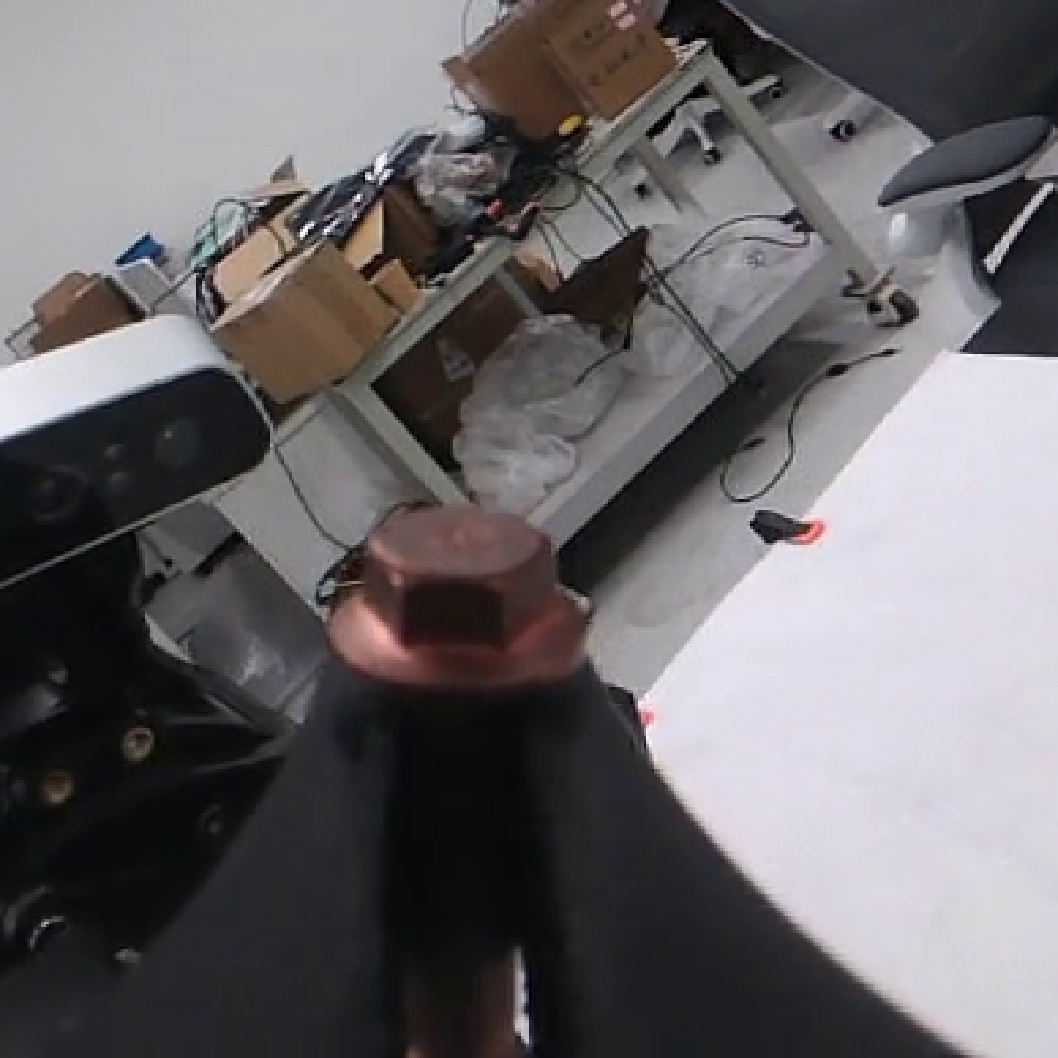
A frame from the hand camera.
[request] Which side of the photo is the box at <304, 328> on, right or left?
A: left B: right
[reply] A
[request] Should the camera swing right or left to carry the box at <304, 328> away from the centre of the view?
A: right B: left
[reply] A
